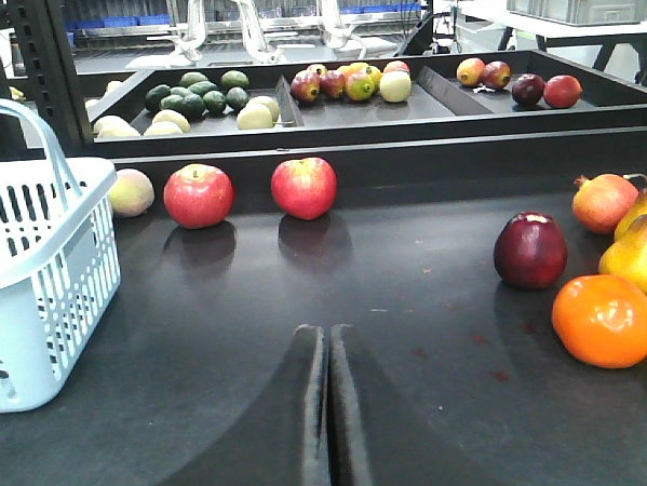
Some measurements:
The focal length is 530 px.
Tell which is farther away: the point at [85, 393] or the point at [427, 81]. point at [427, 81]
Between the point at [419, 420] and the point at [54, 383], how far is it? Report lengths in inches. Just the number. 19.0
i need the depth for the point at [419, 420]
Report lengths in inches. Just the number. 3.2
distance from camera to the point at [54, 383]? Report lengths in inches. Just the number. 18.9
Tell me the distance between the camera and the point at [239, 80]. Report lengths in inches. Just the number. 61.0
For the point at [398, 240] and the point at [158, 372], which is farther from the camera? point at [398, 240]
